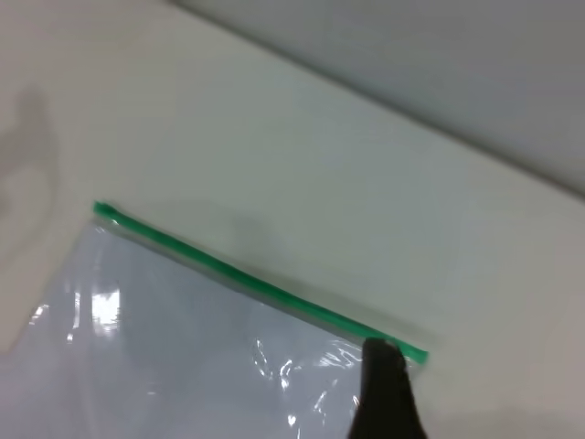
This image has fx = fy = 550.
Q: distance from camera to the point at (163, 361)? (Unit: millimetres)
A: 456 mm.
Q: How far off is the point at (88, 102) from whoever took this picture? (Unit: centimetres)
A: 56.1 cm or so.
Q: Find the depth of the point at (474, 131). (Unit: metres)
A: It's 0.471 m away.
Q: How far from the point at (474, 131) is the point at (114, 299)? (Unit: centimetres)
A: About 33.8 cm apart.
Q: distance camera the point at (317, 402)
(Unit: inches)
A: Estimated at 16.7 in.
